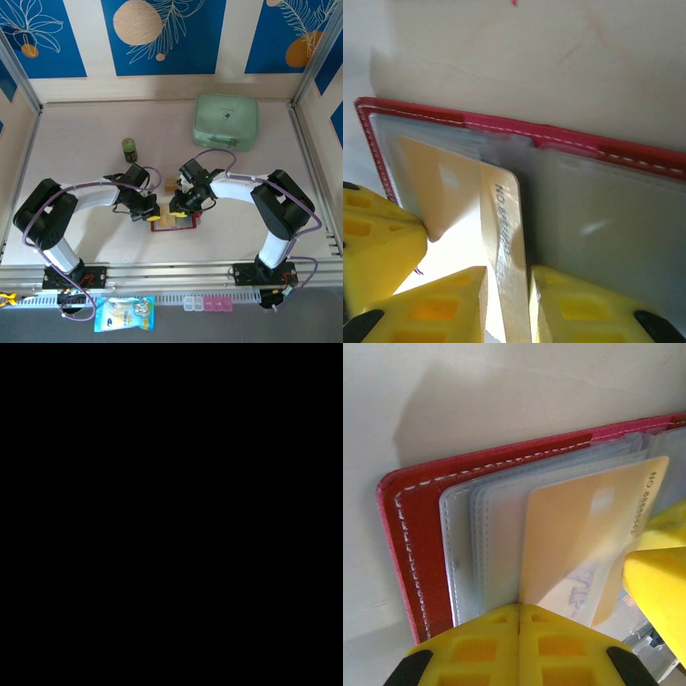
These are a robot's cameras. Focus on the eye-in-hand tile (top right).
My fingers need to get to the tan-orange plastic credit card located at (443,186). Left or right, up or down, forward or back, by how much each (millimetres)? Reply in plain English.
Relative to the gripper's fingertips, the tan-orange plastic credit card located at (443,186) is positioned 22 millimetres left, 26 millimetres up and 16 millimetres forward.
